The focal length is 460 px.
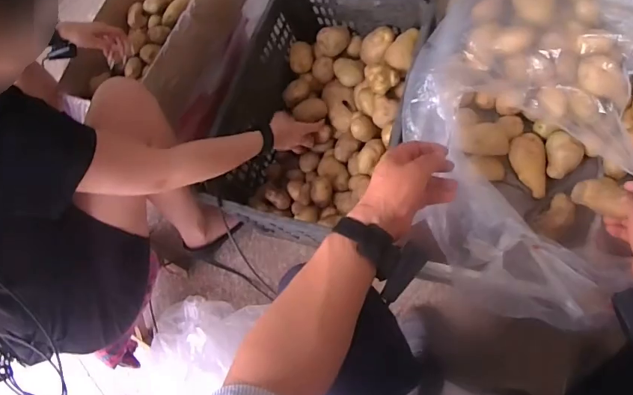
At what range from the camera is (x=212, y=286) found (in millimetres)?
1075

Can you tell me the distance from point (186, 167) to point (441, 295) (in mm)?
565

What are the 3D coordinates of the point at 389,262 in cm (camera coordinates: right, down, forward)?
(7.8, 7.2, 49.9)

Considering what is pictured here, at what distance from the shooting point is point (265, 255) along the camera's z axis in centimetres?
105.8

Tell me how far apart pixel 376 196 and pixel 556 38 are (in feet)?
1.372

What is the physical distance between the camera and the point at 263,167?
3.282ft

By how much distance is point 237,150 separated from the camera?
787 mm

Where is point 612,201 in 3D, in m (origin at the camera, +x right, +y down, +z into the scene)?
(0.371, 0.015, 0.500)

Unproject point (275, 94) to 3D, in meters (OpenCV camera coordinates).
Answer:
(-0.093, -0.215, 0.975)

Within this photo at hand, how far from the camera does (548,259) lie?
1.842 feet

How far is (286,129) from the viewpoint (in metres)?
0.885

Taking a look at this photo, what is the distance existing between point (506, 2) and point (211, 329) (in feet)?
2.630

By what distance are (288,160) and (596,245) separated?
0.654m

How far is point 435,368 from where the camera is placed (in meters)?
0.588

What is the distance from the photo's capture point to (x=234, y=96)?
0.841 metres

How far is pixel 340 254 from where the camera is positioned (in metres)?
0.460
